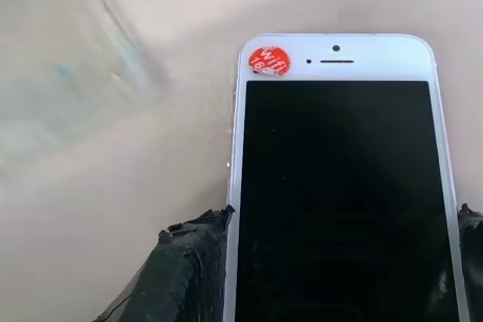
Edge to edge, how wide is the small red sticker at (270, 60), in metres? 0.012 m
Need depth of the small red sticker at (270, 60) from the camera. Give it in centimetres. 12.2 cm
